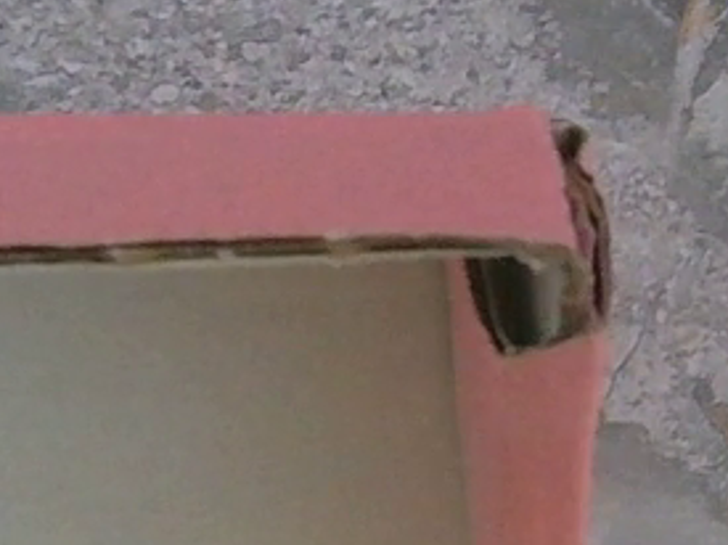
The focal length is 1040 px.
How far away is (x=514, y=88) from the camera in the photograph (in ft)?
0.463

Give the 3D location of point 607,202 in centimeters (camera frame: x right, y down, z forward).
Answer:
(3.3, -1.0, 14.0)

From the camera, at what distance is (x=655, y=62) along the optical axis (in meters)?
0.141

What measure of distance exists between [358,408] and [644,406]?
0.047 meters

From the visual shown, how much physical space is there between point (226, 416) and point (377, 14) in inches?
2.34

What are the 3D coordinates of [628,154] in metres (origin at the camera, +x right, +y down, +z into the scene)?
(0.036, -0.016, 0.141)

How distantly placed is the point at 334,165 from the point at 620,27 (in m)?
0.094

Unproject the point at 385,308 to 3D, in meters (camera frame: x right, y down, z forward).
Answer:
(0.002, 0.004, 0.112)

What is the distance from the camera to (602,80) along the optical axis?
141mm

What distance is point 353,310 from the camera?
0.111 m

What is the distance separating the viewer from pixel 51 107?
14.1 cm

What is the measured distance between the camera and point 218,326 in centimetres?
11.1

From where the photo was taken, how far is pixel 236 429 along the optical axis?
0.373 ft

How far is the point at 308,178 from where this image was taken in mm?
59

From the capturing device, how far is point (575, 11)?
5.57 inches
